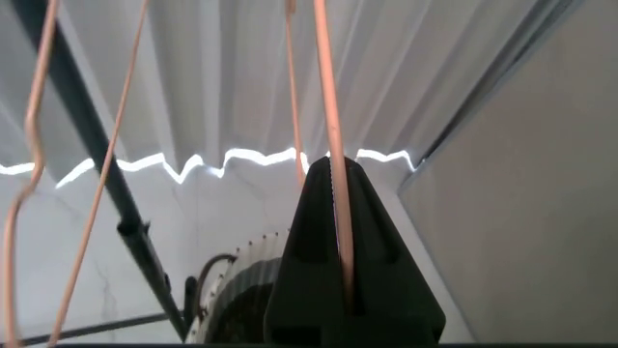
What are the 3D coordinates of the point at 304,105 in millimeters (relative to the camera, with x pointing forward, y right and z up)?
(1220, -2, 273)

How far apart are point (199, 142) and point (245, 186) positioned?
268mm

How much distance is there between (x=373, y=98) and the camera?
125.8 centimetres

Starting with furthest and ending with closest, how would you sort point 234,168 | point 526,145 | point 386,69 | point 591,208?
point 234,168 > point 386,69 > point 526,145 > point 591,208

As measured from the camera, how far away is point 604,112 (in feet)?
2.648

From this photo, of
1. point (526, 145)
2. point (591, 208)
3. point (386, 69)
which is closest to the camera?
point (591, 208)

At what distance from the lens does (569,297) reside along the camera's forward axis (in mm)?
880

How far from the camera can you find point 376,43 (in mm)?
1061

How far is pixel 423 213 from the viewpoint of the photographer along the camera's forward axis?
53.98 inches

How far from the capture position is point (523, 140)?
0.991 metres

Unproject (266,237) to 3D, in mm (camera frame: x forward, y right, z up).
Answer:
(747, -91, -147)

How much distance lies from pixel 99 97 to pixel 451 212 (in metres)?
1.331

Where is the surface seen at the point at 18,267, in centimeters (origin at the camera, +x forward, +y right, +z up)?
(98.0, -90.6, -28.9)

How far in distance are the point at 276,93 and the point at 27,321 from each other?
1.033 meters

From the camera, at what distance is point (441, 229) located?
1.281 m

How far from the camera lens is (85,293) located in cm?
98.0

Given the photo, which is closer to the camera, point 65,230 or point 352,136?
point 65,230

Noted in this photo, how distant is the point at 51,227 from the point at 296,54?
1.029 metres

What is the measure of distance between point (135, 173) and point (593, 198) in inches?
60.57

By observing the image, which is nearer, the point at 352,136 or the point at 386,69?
the point at 386,69

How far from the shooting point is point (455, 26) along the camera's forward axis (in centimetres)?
106.9

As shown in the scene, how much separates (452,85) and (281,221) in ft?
2.996
